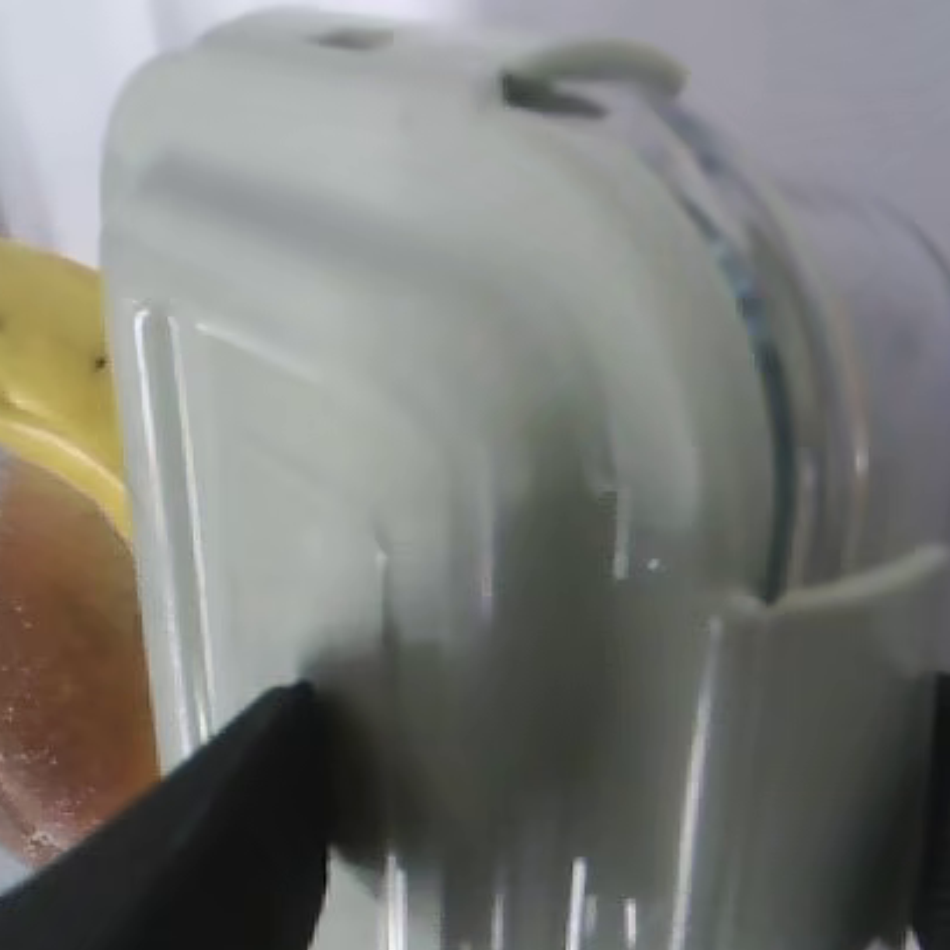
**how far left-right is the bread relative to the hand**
Left 14 cm

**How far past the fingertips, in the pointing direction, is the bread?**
About 14 cm

